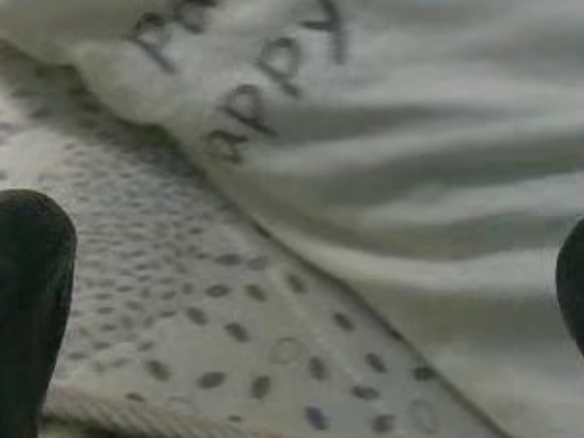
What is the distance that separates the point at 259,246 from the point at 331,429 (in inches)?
2.95

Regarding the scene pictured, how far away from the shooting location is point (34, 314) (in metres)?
0.084

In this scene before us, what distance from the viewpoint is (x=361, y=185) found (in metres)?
0.252

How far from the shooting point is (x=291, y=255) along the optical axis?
0.299m

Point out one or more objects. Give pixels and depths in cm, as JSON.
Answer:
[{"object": "pillow", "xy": [518, 49], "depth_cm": 23.0}]

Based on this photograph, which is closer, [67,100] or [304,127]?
[304,127]

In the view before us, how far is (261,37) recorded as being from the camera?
0.250 metres

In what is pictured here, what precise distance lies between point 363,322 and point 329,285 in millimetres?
18

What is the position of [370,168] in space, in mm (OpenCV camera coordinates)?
(25, -16, 247)

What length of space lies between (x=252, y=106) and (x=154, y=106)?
0.038 metres

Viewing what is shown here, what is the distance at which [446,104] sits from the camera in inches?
9.28

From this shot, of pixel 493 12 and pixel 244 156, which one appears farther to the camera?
pixel 244 156

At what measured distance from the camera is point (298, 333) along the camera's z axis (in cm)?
27.8

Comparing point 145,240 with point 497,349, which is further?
point 145,240

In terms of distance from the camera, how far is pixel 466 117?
23.4cm

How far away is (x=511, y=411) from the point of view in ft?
0.872

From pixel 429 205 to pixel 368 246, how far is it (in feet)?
0.090

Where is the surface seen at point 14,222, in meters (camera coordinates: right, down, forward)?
(-0.031, 0.000, 0.088)
